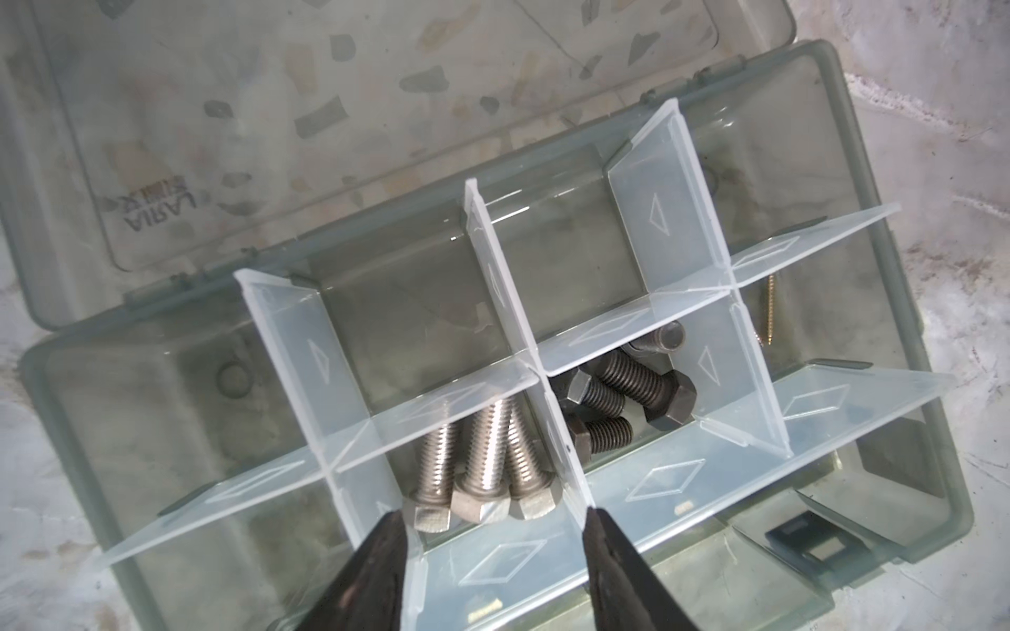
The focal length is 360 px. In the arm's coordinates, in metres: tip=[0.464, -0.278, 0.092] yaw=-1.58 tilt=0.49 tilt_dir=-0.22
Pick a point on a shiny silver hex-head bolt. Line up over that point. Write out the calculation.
Shiny silver hex-head bolt: at (482, 500)
Going straight down, the gripper lands at: (481, 469)
Error right in the image ≈ 0.000 m
Error up in the image ≈ -0.011 m
Image right, in the arm's axes = (cos(yaw), sin(yaw)) = (cos(-1.58), sin(-1.58)) = (-0.009, -1.000)
Image up, in the arm's axes = (-sin(yaw), cos(yaw)) = (1.000, -0.009)
Move = error right × image right + error up × image up = 0.000 × (-0.009, -1.000) + (-0.011) × (1.000, -0.009) = (-0.011, 0.000) m
Goal = tip + move = (0.464, -0.278) + (-0.011, 0.000) = (0.453, -0.278) m
Length of the move = √((-0.011)² + 0.000²) = 0.011 m
Lined up before the move (within 0.02 m)? 0.011 < 0.02, so yes
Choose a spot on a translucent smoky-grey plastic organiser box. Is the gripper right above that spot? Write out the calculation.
Translucent smoky-grey plastic organiser box: at (513, 561)
Going straight down, the gripper lands at: (481, 469)
Error right in the image ≈ 0.011 m
Error up in the image ≈ -0.031 m
Image right, in the arm's axes = (cos(yaw), sin(yaw)) = (cos(-1.58), sin(-1.58)) = (-0.009, -1.000)
Image up, in the arm's axes = (-sin(yaw), cos(yaw)) = (1.000, -0.009)
Move = error right × image right + error up × image up = 0.011 × (-0.009, -1.000) + (-0.031) × (1.000, -0.009) = (-0.031, -0.011) m
Goal = tip + move = (0.464, -0.278) + (-0.031, -0.011) = (0.433, -0.289) m
Length of the move = √((-0.031)² + (-0.011)²) = 0.033 m
Lined up (within 0.02 m)? 0.033 ≥ 0.02, so no
